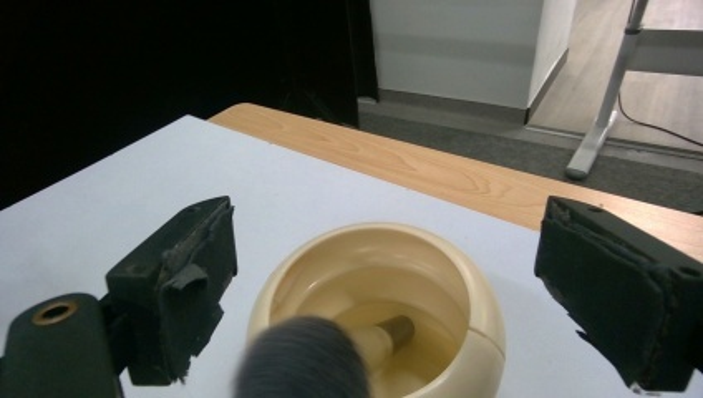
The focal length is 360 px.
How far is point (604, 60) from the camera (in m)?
1.981
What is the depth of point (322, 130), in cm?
50.8
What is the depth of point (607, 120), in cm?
139.0
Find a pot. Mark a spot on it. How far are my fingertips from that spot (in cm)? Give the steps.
Where the fingertips would meet: pixel (379, 219), depth ≈ 11.2 cm
Pot: pixel (390, 291), depth ≈ 19.3 cm
Ahead = object depth - fingertip depth = 19.3 - 11.2 = 8.1 cm
Right of the fingertips ≈ 1.2 cm
Down from the fingertips ≈ 4.3 cm
Distance = sqrt(ahead^2 + right^2 + down^2) = sqrt(8.1^2 + 1.2^2 + 4.3^2) = 9.2 cm
